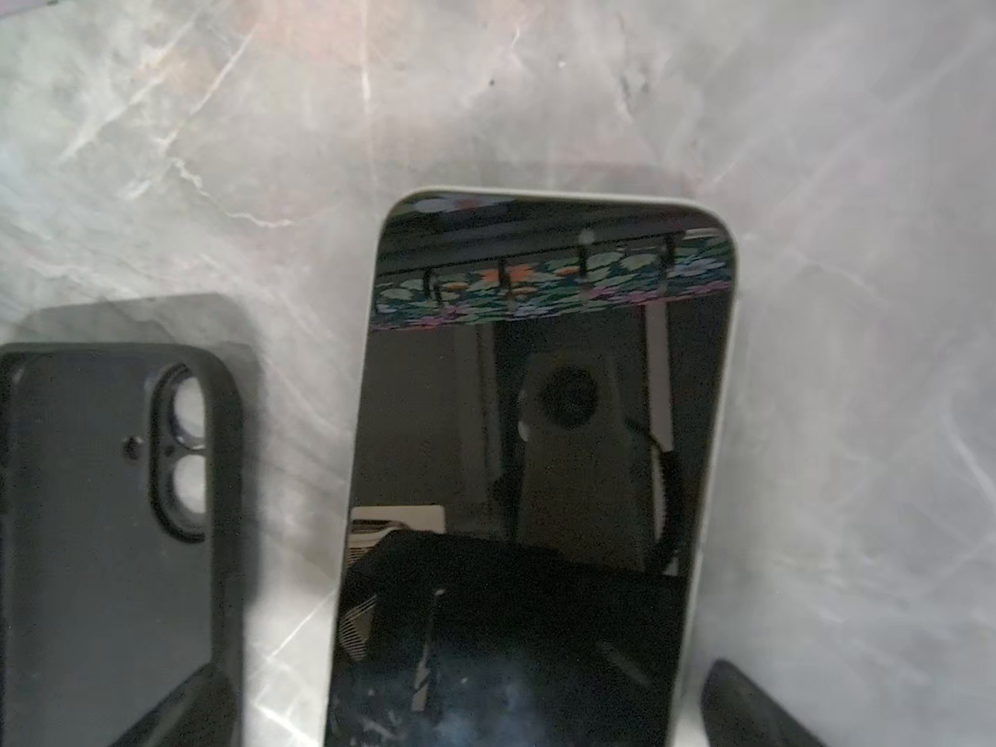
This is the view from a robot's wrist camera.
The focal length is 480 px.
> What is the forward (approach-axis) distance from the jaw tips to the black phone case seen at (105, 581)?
around 3.0 centimetres
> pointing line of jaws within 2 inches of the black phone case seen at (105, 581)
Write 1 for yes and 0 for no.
0
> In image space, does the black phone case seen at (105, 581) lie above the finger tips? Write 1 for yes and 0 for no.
1
